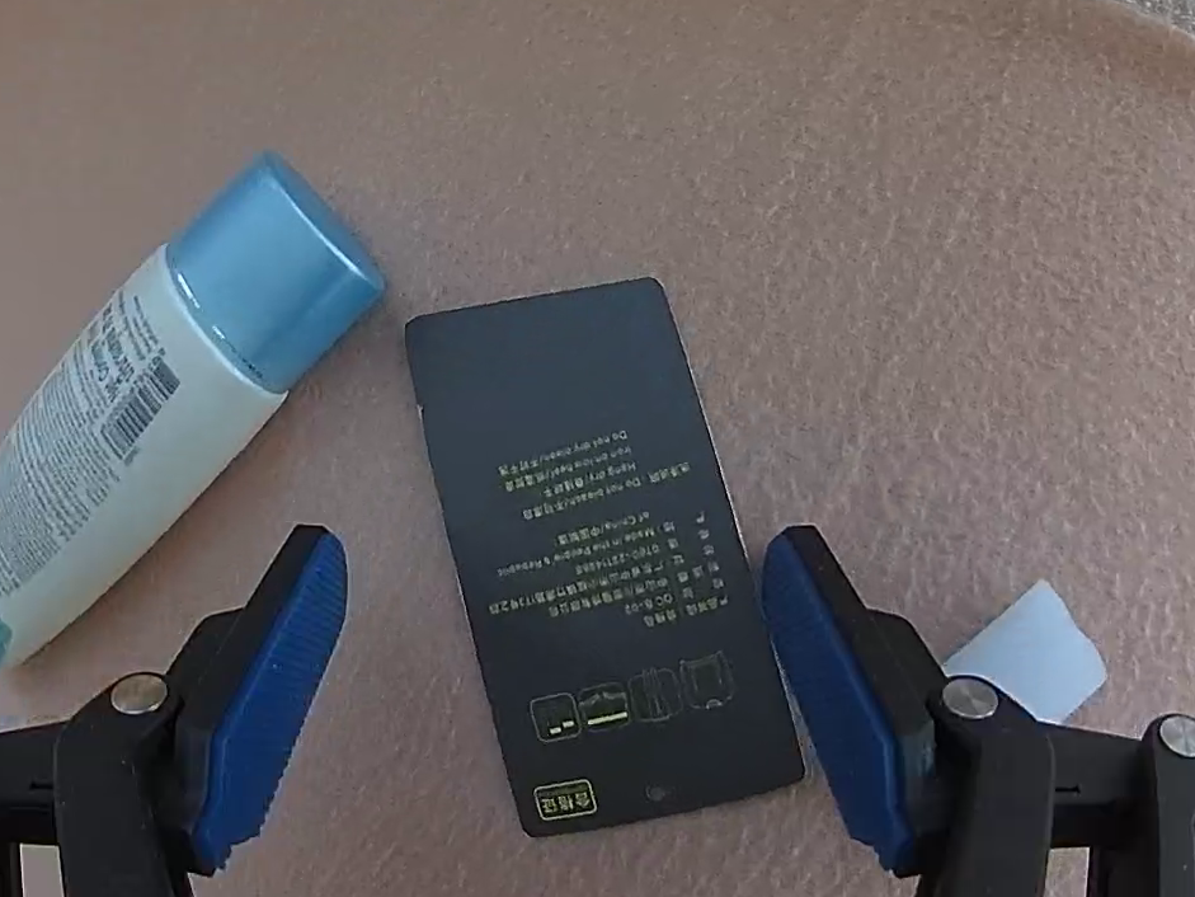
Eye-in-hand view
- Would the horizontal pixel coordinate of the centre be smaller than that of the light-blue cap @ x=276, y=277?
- No.
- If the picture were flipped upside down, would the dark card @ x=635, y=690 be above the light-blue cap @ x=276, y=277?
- Yes.
